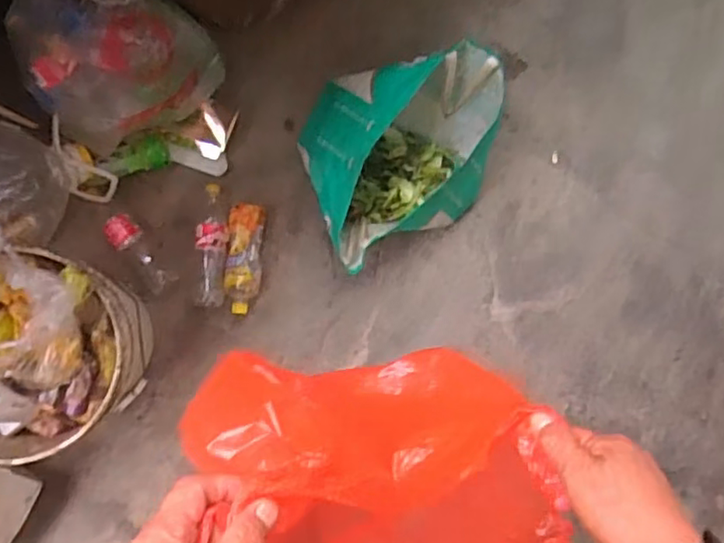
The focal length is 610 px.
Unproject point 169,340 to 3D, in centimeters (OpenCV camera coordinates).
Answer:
(-37.9, 13.5, 120.4)

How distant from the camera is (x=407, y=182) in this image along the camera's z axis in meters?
1.27

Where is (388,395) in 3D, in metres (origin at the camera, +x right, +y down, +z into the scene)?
(0.028, 0.132, 0.654)

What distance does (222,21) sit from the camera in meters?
1.15

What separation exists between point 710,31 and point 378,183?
90.9cm

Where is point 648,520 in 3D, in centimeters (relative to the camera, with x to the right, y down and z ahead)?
(18.4, 16.0, 39.4)

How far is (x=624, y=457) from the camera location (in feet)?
1.39

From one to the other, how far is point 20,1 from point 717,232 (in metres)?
1.48

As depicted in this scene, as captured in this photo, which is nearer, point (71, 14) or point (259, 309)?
point (71, 14)

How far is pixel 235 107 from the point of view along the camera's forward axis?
1228mm

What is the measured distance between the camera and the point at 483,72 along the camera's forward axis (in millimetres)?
1063

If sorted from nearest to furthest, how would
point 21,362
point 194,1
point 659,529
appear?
point 659,529, point 21,362, point 194,1

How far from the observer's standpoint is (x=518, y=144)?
4.445 ft

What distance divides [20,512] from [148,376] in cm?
30.8

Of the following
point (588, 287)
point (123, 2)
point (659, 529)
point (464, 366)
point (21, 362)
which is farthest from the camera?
point (588, 287)

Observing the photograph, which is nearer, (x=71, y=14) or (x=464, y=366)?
(x=464, y=366)

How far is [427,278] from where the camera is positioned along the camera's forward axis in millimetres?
1302

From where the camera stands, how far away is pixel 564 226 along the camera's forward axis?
1363mm

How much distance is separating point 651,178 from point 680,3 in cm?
44.5

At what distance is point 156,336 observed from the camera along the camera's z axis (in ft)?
3.94

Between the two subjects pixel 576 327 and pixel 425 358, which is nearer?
pixel 425 358

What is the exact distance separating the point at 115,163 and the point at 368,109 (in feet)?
1.58

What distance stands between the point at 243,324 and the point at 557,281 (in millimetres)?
687
